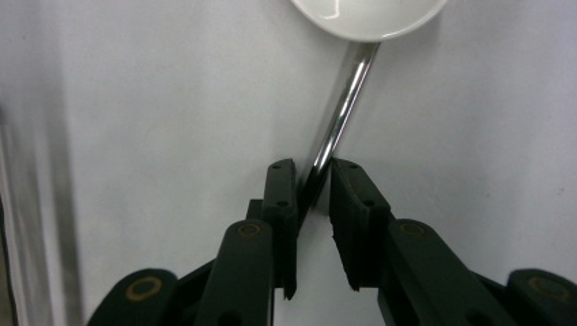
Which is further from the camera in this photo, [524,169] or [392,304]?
[524,169]

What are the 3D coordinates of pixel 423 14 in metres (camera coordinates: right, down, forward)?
(0.041, -0.045, 0.089)

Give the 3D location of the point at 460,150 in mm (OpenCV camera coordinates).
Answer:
(62, -5, 106)

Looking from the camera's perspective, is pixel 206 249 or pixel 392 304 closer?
pixel 392 304

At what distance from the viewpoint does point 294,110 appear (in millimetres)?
104

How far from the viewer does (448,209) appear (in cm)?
11.0

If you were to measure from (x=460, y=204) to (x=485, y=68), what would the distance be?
0.160 ft

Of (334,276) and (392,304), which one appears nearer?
(392,304)

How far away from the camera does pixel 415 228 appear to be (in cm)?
6.9

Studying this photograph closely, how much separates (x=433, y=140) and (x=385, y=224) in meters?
0.051

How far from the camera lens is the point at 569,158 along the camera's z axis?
10.6 cm

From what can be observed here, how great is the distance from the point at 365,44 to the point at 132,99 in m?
0.083

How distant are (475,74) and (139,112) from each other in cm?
11.8

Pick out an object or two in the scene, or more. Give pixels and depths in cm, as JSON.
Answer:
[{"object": "thin metal chopstick", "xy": [343, 102], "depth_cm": 10.3}]

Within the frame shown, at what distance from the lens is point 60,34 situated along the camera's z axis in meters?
0.100

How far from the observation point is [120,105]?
0.104 metres

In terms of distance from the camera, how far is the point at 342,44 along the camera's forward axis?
0.099 meters

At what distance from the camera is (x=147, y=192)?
4.33 inches
